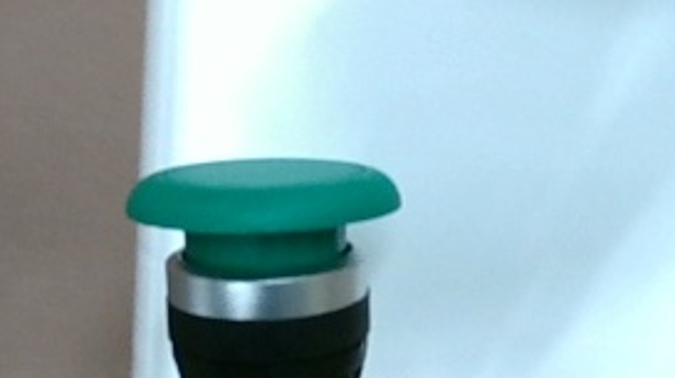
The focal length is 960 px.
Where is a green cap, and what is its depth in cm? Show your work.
Position in the image: (263, 218)
Endpoints: (132, 218), (372, 218)
Size in pixels = 372 - 132 = 240 px
Actual size ≈ 3.4 cm
Depth = focal length * actual size / size in pixels = 960 * 3.4 / 240 = 13.6 cm
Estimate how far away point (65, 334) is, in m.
0.292
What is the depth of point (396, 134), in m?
0.252
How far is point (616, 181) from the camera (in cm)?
25.7
